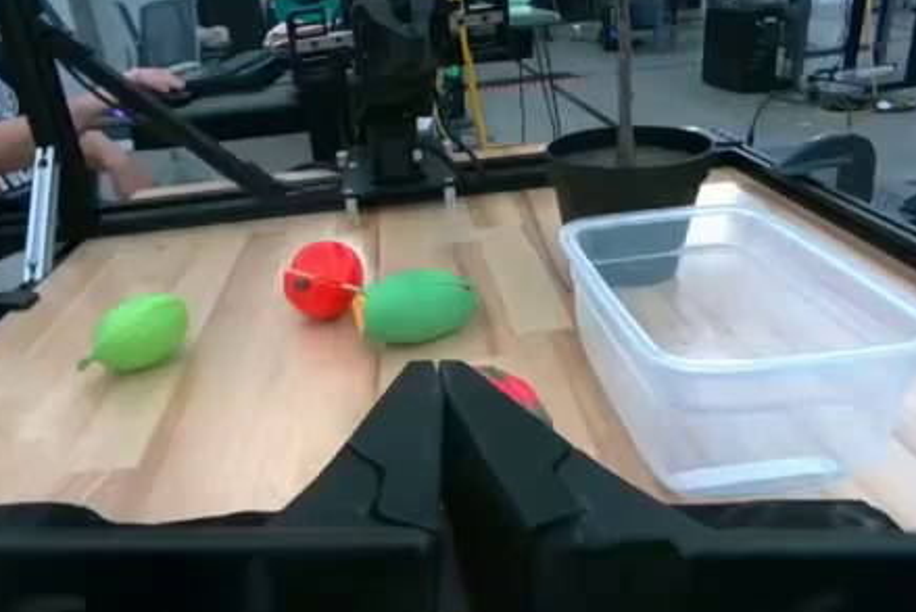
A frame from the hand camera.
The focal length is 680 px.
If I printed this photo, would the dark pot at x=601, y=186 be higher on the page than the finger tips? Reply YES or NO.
YES

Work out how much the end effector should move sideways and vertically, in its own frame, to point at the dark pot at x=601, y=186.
right: 14.0 centimeters, then down: 5.4 centimeters

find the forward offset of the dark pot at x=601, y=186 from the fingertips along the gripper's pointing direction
around 36.6 centimeters

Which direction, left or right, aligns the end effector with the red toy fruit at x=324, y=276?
left

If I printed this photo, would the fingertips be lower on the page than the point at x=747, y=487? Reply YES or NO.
NO

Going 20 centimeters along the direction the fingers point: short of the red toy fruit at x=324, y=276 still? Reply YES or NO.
YES

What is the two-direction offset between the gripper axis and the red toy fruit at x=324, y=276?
left: 5.4 centimeters, then down: 12.1 centimeters

